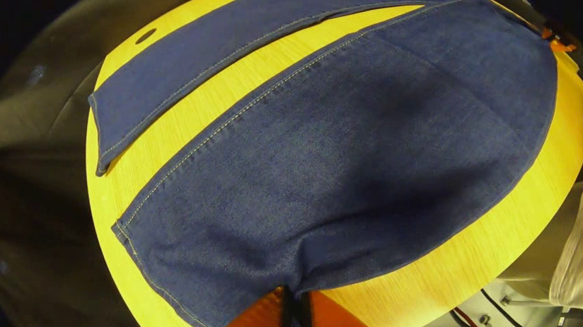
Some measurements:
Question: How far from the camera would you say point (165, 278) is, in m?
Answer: ~0.132 meters.

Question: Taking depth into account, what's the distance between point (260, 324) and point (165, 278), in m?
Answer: ~0.101 meters.

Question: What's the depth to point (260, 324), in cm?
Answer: ~7.7 centimeters.

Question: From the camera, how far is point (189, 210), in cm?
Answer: ~14.1 centimeters.

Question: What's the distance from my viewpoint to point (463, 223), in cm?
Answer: ~9.7 centimeters.

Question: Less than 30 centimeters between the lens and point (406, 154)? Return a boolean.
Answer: True

